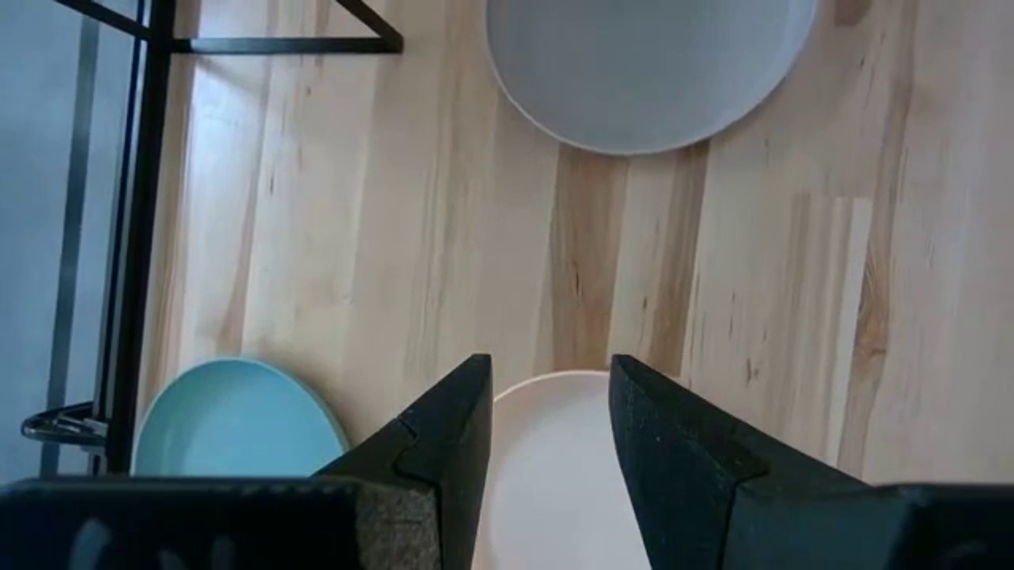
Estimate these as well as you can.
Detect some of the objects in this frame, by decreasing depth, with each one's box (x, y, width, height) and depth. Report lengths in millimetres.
black metal rack: [22, 0, 382, 473]; 397 mm
light blue bowl: [132, 358, 215, 119]; 387 mm
gray bowl: [486, 0, 332, 155]; 316 mm

